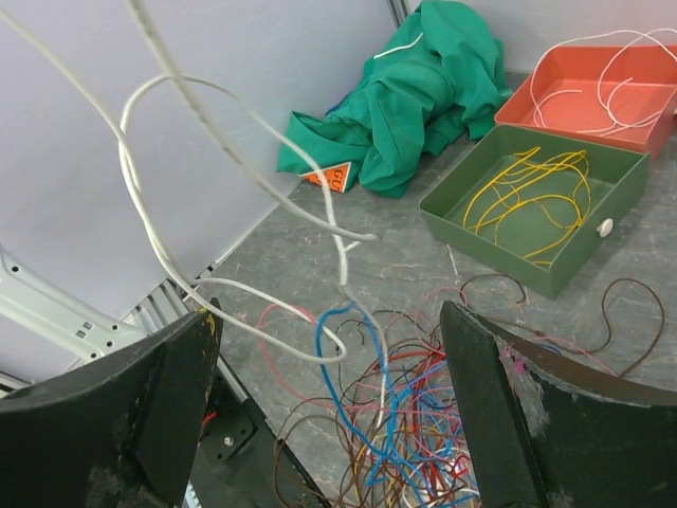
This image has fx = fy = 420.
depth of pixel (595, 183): 52.5 cm.
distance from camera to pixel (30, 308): 40.1 cm.
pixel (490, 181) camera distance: 60.5 cm.
